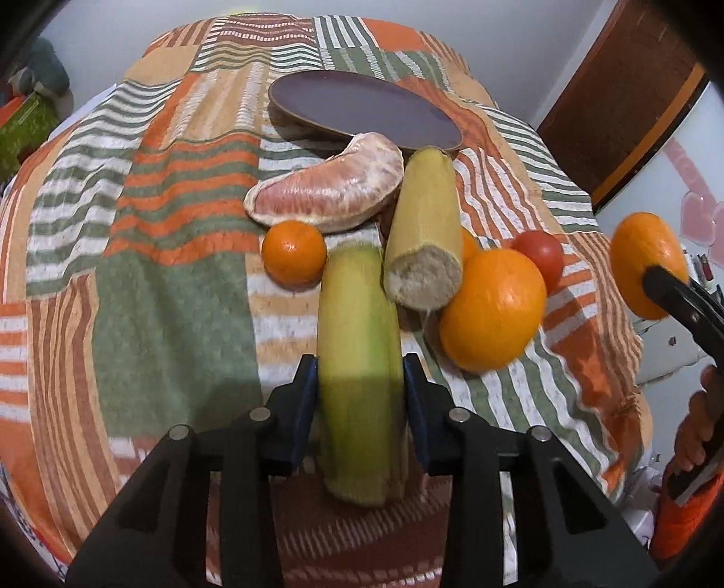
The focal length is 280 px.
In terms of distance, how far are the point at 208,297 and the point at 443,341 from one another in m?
0.12

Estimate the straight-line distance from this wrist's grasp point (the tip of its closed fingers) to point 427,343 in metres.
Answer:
0.04

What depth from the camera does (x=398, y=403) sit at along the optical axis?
100 mm

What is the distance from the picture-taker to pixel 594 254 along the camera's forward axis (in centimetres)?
23.7

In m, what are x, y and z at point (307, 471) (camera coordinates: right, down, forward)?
(-0.023, 0.073, 0.094)

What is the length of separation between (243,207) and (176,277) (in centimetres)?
5.8

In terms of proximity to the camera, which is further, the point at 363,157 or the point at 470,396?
the point at 363,157

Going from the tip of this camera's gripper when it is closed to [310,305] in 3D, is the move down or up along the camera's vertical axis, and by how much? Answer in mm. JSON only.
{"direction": "up", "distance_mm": 28}

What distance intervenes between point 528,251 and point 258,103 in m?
0.27

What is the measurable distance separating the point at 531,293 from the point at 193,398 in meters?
0.15

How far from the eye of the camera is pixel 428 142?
0.22 metres

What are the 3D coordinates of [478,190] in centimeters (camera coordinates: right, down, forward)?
(10.7, -9.3, 23.0)

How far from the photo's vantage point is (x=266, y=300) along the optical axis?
133 mm

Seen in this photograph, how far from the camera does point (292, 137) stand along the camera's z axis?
19.9 centimetres

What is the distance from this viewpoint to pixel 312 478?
3.62 inches

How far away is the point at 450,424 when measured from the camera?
7.3 cm

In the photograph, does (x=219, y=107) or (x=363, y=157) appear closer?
(x=363, y=157)

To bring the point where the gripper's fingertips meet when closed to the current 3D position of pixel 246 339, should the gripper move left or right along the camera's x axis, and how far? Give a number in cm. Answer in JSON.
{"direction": "left", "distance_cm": 5.4}

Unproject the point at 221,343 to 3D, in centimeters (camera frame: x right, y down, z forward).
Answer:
(-6.6, 2.4, 11.7)

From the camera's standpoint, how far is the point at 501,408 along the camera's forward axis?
13.5 centimetres

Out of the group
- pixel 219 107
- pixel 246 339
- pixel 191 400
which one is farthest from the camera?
pixel 219 107

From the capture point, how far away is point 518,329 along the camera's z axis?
0.11 meters

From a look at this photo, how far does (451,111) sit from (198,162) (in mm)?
303

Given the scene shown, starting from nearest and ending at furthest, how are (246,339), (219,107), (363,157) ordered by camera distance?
1. (246,339)
2. (363,157)
3. (219,107)

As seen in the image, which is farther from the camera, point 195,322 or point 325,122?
point 325,122

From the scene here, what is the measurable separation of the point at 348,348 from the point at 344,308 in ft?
0.06

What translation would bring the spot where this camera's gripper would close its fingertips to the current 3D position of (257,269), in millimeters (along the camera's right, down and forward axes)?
(-55, -46, 9)
